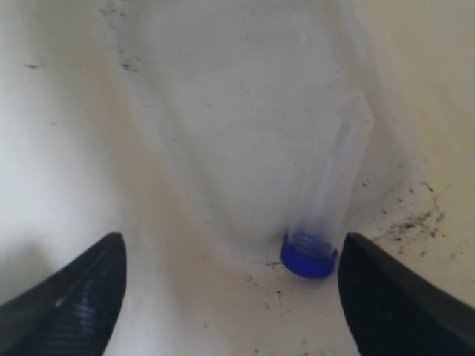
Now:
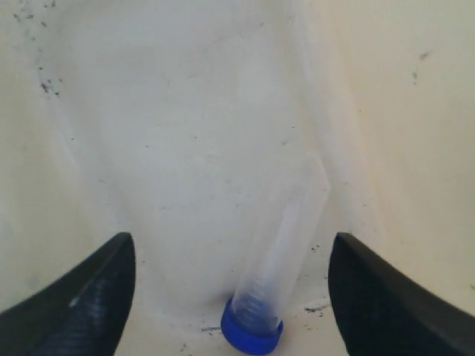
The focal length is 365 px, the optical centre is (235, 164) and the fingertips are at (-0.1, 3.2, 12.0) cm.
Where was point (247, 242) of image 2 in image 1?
[299, 183]
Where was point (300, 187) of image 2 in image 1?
[344, 125]
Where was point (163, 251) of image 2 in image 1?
[226, 196]
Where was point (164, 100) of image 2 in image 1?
[220, 63]
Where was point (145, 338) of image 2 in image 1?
[217, 271]
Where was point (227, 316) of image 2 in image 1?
[285, 247]
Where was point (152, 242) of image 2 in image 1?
[216, 189]
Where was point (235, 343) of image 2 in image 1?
[294, 270]
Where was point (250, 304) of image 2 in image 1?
[303, 238]
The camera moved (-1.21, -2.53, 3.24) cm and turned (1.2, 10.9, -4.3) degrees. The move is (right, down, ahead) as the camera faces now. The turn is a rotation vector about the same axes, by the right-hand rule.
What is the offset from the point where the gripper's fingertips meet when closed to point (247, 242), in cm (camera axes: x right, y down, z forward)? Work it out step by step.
Match in image 1: (299, 183)
Lens distortion: small
With the camera's turn undone = (299, 183) rotated by (-1.2, -10.9, 4.3) degrees = (227, 192)
Parallax in y = 192 - 242 = -50 px
Pixels from centre = 192 - 164 = 28 px
Depth = (focal length · move down - pixels from centre · move ahead) / parallax = (365 · (-2.53) - 28 · 3.24) / (-50) = (-923.45 - 90.72) / (-50) = -1014.17 / (-50) = 20.3 cm
Right of the camera = (x - centre x) · depth / focal length = (247 - 235) · 20.3 / 365 = 0.7 cm
Down from the camera = (y - centre y) · depth / focal length = (242 - 164) · 20.3 / 365 = 4.3 cm
Offset = (right, down, depth) - fingertips = (0.7, 4.3, 20.3) - (-0.1, 3.2, 12.0) = (0.8, 1.1, 8.3) cm
If I closed now, would that point be between the fingertips? no
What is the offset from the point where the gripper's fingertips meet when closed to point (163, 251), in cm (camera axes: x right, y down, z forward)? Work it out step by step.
Match in image 1: (226, 196)
Lens distortion: small
With the camera's turn undone = (226, 196) rotated by (-1.2, -10.9, 4.3) degrees = (153, 201)
Parallax in y = 201 - 251 = -50 px
Pixels from centre = 201 - 164 = 37 px
Depth = (focal length · move down - pixels from centre · move ahead) / parallax = (365 · (-2.53) - 37 · 3.24) / (-50) = (-923.45 - 119.88) / (-50) = -1043.33 / (-50) = 20.9 cm
Right of the camera = (x - centre x) · depth / focal length = (163 - 235) · 20.9 / 365 = -4.1 cm
Down from the camera = (y - centre y) · depth / focal length = (251 - 164) · 20.9 / 365 = 5.0 cm
Offset = (right, down, depth) - fingertips = (-4.1, 5.0, 20.9) - (-0.1, 3.2, 12.0) = (-4.0, 1.8, 8.9) cm
If I closed now, would that point be between the fingertips? no
